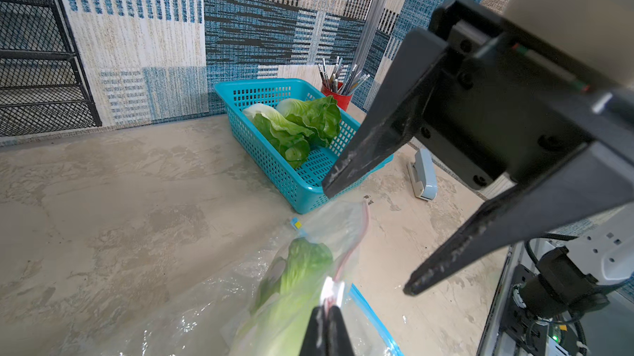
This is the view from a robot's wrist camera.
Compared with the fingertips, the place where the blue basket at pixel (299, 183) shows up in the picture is higher.
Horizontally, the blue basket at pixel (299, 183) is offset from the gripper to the left.
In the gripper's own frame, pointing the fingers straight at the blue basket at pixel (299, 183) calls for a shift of 4.5cm to the left and 8.7cm down.
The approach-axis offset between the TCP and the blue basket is 27.9cm.
